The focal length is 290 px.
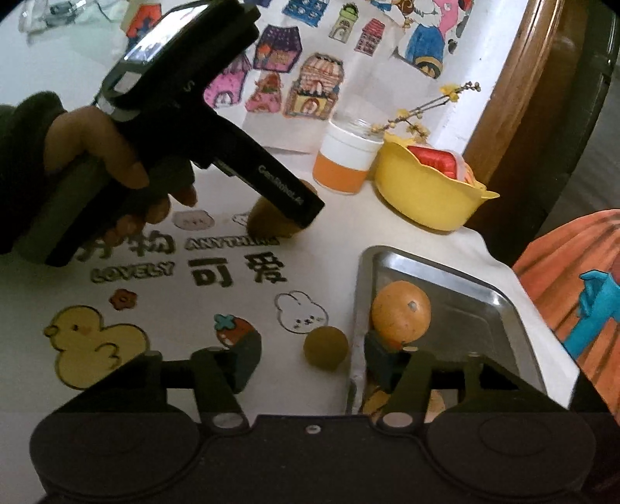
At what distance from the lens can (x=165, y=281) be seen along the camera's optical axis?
0.19 meters

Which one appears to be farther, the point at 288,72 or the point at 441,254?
the point at 441,254

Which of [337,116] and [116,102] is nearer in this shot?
[116,102]

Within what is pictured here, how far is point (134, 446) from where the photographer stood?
41 mm

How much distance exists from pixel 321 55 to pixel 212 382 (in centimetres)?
39.4

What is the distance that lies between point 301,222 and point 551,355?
0.39 m

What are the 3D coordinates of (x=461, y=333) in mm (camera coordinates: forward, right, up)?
(250, 143, -63)

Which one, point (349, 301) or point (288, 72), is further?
point (288, 72)

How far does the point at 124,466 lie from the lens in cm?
3.5

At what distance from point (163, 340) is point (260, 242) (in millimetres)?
132

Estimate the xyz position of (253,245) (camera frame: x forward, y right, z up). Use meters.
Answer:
(0.253, -0.053, 0.020)

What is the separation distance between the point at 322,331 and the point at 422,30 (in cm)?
48.6

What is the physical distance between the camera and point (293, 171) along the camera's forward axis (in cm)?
41.5

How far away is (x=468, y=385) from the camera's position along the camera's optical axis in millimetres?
67

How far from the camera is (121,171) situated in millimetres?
118

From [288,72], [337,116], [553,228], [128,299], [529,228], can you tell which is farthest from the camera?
[529,228]

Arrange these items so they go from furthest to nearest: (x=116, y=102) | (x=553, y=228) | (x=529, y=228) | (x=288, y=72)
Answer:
(x=529, y=228), (x=553, y=228), (x=288, y=72), (x=116, y=102)

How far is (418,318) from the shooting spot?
0.651 ft

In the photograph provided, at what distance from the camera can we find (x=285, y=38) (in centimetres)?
26.5

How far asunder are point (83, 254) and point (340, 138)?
328 mm

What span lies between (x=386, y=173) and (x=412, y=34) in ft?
0.82

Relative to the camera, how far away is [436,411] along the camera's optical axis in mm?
118

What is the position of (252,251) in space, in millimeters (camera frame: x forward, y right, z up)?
(246, -53, 14)
